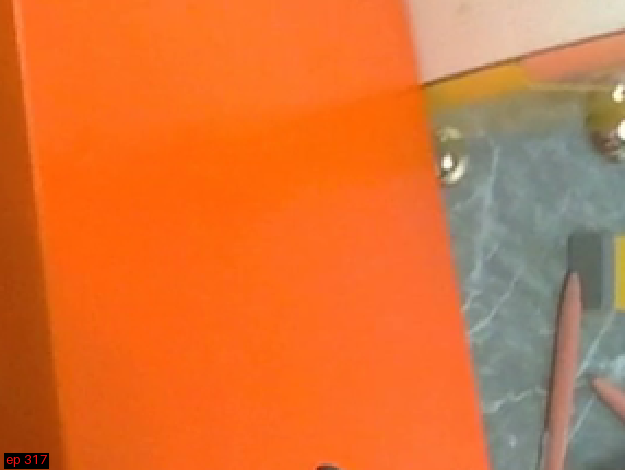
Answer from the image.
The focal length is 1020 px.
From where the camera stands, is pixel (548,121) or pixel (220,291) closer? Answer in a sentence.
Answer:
Of the two, pixel (548,121) and pixel (220,291), the one nearest the camera is pixel (220,291).
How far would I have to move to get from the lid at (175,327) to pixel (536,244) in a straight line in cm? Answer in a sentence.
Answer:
A straight line from the lid at (175,327) to pixel (536,244) would be 47 centimeters long.
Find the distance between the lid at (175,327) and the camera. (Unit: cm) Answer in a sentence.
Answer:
The range from the camera to the lid at (175,327) is 16 centimeters.
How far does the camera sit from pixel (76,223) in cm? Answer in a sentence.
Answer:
The estimated depth of pixel (76,223) from the camera is 14 centimeters.
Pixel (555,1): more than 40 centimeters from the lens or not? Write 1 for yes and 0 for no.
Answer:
0
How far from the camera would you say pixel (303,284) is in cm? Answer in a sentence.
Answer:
Pixel (303,284) lies at roughly 21 centimeters from the camera.
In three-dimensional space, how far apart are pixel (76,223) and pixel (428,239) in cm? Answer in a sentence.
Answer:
Measured in 3D, the distance from pixel (76,223) to pixel (428,239) is 16 centimeters.
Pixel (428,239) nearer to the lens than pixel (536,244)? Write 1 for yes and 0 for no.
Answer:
1
